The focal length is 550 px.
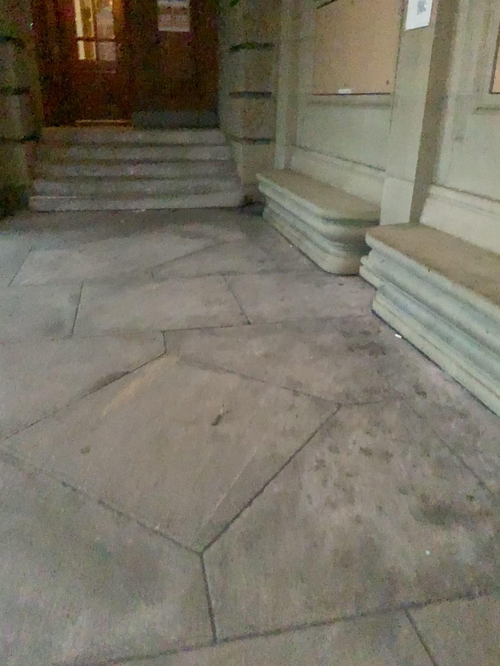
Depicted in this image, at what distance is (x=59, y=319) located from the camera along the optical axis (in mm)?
3234

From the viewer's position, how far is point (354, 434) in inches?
85.0

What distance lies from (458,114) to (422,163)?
338mm

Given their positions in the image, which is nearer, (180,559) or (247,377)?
(180,559)

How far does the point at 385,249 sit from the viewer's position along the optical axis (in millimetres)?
3066

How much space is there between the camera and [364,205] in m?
4.08

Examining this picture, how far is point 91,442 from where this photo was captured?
2096 mm

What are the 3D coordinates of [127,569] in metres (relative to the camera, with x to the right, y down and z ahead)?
(-0.34, 0.68, 1.53)

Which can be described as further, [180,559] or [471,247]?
[471,247]

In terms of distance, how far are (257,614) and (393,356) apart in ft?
5.54

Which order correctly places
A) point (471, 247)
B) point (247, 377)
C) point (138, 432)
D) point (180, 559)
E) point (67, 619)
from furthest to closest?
point (471, 247) → point (247, 377) → point (138, 432) → point (180, 559) → point (67, 619)

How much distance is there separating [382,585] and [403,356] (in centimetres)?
150

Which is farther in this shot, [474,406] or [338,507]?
[474,406]

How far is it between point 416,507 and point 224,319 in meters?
1.75

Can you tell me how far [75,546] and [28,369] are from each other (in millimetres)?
1256

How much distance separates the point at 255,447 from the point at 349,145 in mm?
3384

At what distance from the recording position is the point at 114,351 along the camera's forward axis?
2850 mm

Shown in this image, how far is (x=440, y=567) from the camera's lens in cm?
155

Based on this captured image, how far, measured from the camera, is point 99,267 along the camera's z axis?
4.20m

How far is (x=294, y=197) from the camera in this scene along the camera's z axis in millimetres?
4805

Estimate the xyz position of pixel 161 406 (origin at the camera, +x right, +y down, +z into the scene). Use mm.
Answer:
(-375, 344, 2361)

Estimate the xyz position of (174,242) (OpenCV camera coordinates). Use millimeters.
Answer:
(-671, -756, 4961)

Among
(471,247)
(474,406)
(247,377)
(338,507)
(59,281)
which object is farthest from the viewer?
(59,281)
